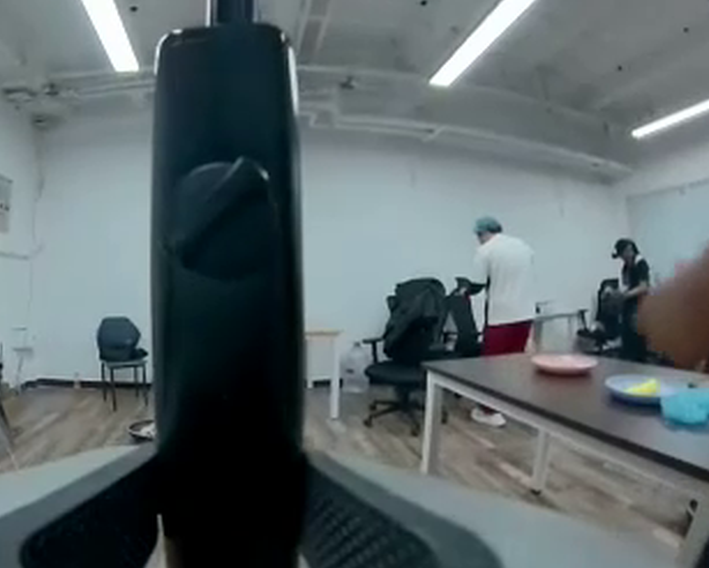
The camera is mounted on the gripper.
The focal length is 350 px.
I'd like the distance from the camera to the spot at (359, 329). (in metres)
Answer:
3.73 metres.
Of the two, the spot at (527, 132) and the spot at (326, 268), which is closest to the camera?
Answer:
The spot at (326, 268).
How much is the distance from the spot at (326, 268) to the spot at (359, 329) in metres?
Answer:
0.72 metres.
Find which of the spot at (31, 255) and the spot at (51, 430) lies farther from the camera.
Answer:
The spot at (31, 255).
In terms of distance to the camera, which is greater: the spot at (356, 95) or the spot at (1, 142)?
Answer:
The spot at (356, 95).
